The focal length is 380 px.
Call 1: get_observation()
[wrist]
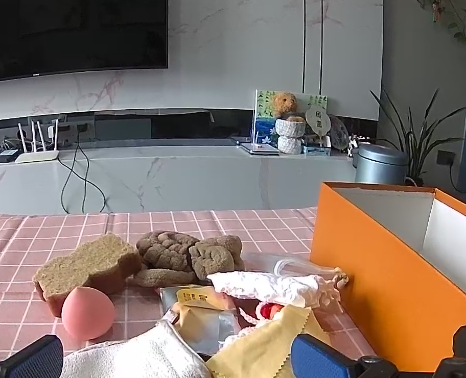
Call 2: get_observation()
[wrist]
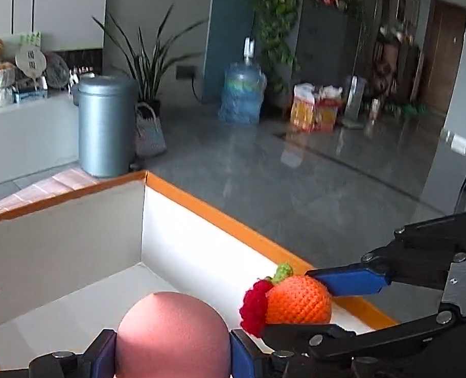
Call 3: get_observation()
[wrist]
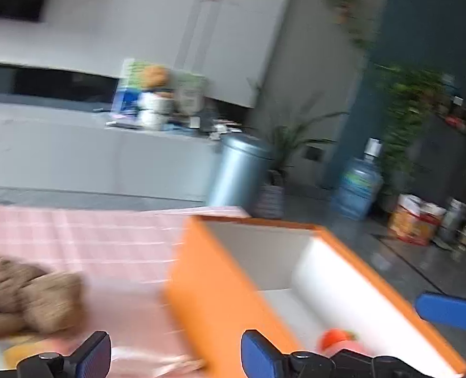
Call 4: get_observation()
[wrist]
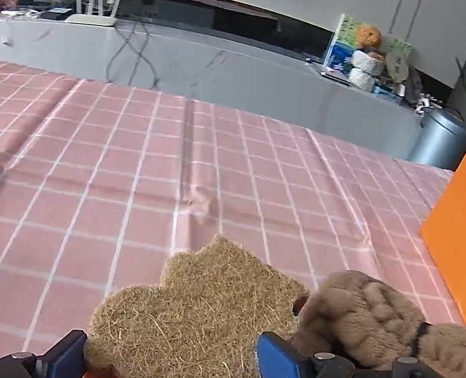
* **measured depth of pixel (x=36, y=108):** 419 millimeters
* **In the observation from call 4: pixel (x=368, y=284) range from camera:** 225 millimeters
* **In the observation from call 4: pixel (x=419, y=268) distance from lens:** 364 millimeters
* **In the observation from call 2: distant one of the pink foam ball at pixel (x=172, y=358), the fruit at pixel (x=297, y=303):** The fruit
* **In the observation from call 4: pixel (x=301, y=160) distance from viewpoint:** 487 millimeters
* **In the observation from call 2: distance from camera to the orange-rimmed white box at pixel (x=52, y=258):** 317 millimeters
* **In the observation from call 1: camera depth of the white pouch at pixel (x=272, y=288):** 335 millimeters
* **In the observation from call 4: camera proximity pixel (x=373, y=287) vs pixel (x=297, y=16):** Pixel (x=373, y=287)
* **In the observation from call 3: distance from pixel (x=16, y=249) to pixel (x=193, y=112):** 1508 millimeters
